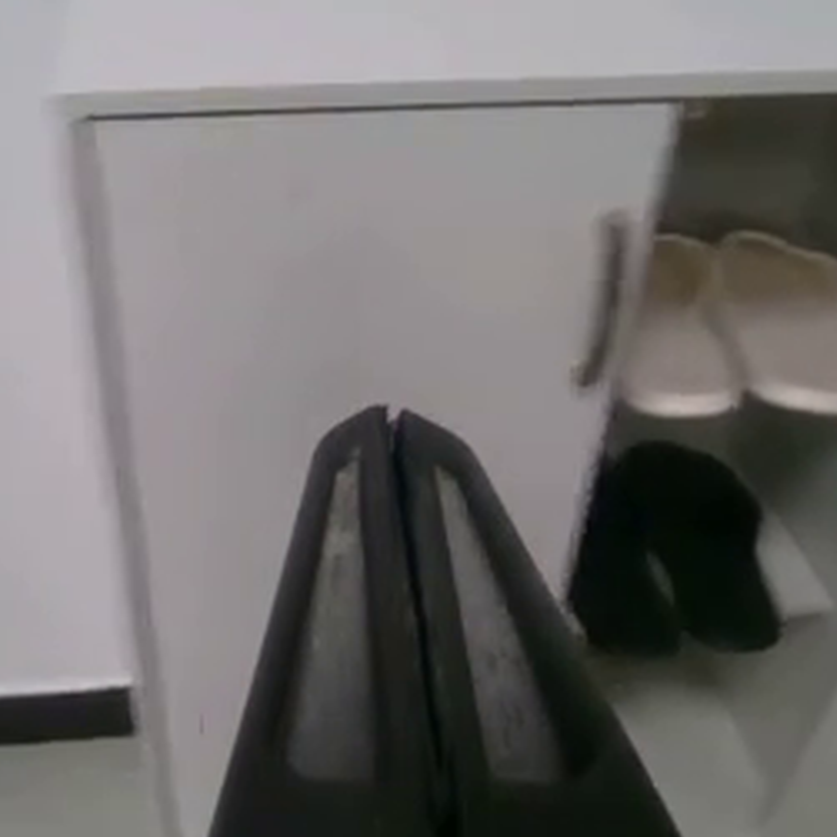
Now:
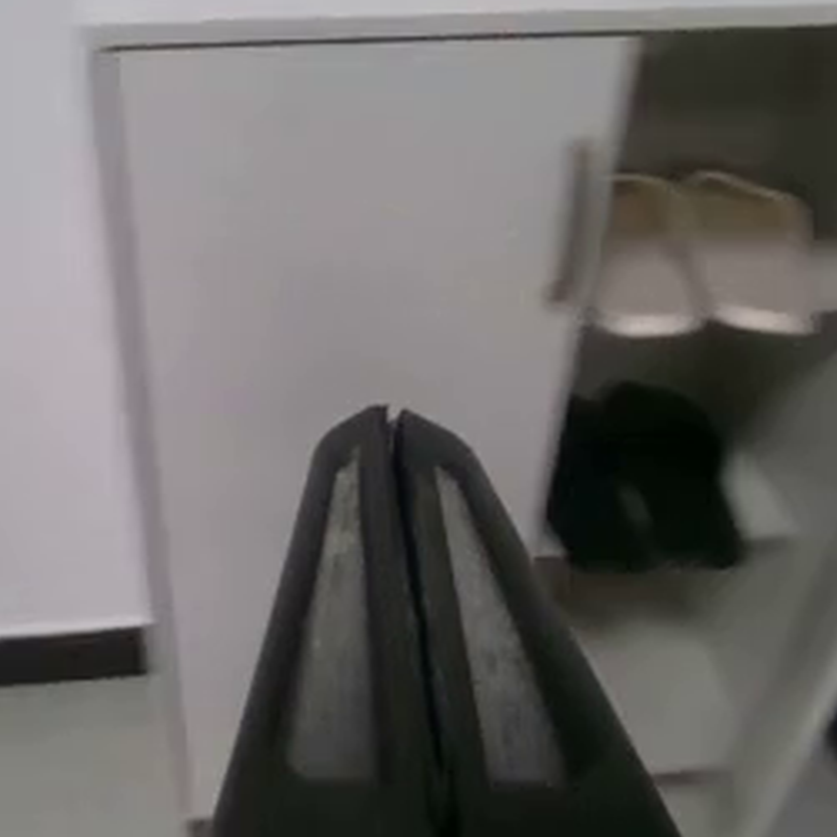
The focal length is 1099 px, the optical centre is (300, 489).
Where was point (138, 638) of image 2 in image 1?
[124, 698]
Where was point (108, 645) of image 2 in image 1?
[92, 706]
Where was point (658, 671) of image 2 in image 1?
[691, 749]
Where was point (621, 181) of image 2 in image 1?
[659, 247]
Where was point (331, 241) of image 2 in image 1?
[338, 322]
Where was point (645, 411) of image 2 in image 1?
[677, 478]
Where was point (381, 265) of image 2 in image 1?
[393, 346]
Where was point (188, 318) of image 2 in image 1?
[179, 404]
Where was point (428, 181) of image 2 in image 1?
[446, 258]
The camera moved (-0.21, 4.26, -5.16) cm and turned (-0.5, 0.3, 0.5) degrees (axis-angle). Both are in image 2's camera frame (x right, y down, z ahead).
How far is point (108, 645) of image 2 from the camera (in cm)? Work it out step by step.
Same point in image 1: (92, 706)
Lens distortion: small
Without the rotation = (92, 706) rotated by (0.5, -0.3, -0.5) degrees = (88, 698)
Shift in y = 698 - 645 = 53 px
Pixels from centre = 698 - 489 = 209 px
Depth = (focal length * move down - pixels from centre * move ahead) / shift = (1099 * 4.26 - 209 * (-5.16)) / 53 = (4681.74 - (-1078.44)) / 53 = 5760.18 / 53 = 108.7 cm
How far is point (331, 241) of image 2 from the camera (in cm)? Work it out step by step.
Same point in image 1: (338, 322)
Lens distortion: small
Without the rotation = (338, 322) rotated by (0.5, -0.3, -0.5) degrees = (331, 312)
Shift in y = 312 - 241 = 71 px
Pixels from centre = 312 - 489 = -177 px
Depth = (focal length * move down - pixels from centre * move ahead) / shift = (1099 * 4.26 - (-177) * (-5.16)) / 71 = (4681.74 - 913.32) / 71 = 3768.42 / 71 = 53.1 cm
